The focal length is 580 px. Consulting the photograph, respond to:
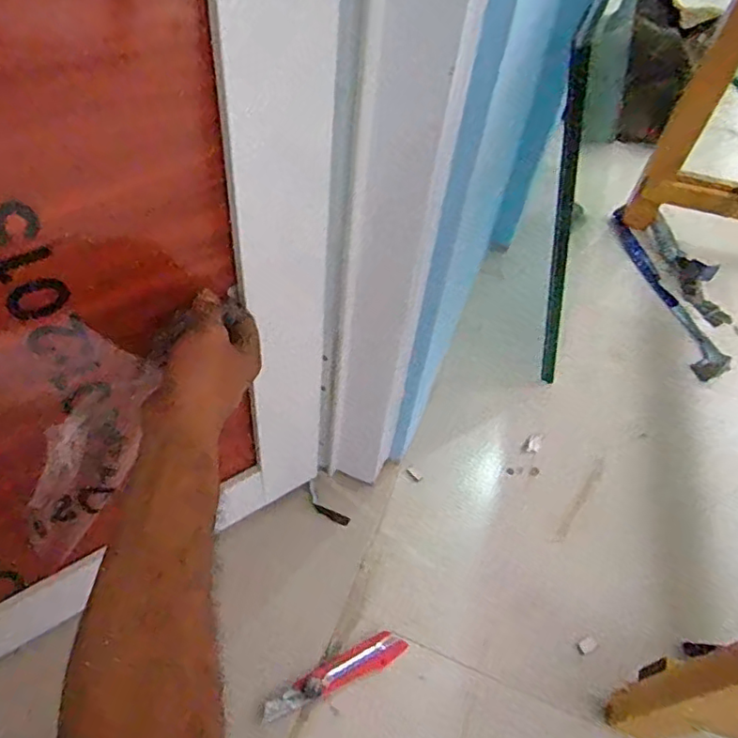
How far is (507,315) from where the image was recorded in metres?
1.111

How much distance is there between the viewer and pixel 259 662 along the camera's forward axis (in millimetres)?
639

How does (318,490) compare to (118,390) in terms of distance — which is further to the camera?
(318,490)

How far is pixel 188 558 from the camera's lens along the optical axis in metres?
0.363

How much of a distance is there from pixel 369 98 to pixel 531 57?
615 millimetres

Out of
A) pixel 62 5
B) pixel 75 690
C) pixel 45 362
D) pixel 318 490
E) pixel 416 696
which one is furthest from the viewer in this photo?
pixel 318 490

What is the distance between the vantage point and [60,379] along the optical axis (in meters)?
0.436

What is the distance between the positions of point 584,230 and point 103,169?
3.819 ft

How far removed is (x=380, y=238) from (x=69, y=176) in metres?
0.243

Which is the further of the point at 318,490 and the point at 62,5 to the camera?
the point at 318,490

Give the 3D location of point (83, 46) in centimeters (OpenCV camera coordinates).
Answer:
(-15.5, -17.3, 31.5)

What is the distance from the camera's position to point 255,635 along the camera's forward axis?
0.660 metres

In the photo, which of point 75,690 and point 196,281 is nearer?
point 75,690

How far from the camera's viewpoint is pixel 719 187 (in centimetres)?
125.2

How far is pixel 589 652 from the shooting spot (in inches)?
27.86

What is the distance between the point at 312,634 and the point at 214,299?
42.5 centimetres

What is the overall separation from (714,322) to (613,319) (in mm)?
219

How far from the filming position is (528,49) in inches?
35.52

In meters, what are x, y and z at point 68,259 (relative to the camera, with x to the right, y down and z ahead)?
(-0.199, -0.072, 0.380)

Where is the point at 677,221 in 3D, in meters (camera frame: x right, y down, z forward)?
(0.644, -0.308, 1.266)

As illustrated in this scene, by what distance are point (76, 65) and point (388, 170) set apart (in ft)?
0.730

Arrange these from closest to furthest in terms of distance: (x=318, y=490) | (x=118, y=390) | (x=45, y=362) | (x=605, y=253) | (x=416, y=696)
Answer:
(x=45, y=362) < (x=118, y=390) < (x=416, y=696) < (x=318, y=490) < (x=605, y=253)

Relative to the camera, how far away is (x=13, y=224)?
34.6 cm
